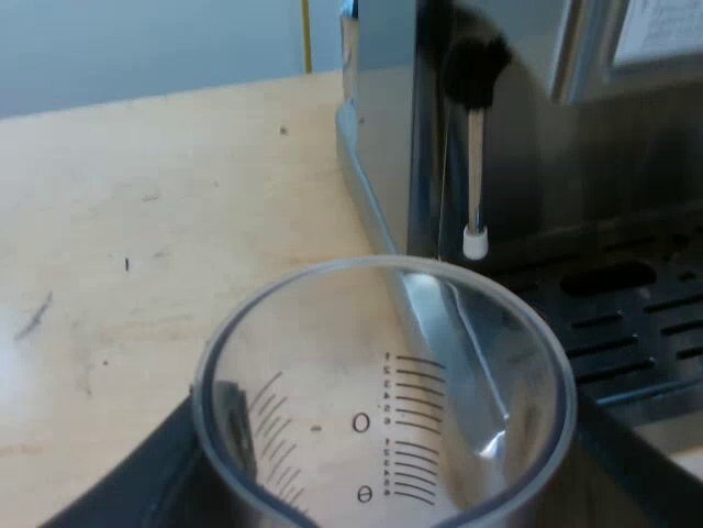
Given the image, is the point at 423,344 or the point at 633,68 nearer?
the point at 423,344

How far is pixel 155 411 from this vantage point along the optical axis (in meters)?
0.39

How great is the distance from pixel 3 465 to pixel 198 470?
33.5 cm

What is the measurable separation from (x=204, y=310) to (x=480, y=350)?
0.34 metres

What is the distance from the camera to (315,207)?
50.0 centimetres

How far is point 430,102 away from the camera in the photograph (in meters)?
0.31

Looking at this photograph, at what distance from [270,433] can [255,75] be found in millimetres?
1011

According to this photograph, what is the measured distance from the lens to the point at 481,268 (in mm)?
378

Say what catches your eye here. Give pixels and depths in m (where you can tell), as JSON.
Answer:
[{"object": "steam wand", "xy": [475, 177], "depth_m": 0.321}, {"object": "wooden table", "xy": [165, 220], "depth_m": 0.493}, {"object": "clear measuring glass", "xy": [385, 396]}]

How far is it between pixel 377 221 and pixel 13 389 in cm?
24.0

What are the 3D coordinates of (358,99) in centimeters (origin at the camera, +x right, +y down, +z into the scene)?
(-0.1, -11.5, 42.3)

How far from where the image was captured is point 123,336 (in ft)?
1.39

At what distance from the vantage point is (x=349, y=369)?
12.7cm

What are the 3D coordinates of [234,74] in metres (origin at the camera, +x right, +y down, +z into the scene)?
(-0.196, -0.321, 1.043)

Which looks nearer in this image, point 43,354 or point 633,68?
point 633,68

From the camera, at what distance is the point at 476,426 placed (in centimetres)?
12.5

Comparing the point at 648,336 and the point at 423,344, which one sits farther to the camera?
the point at 648,336

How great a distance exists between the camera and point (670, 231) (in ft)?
1.30
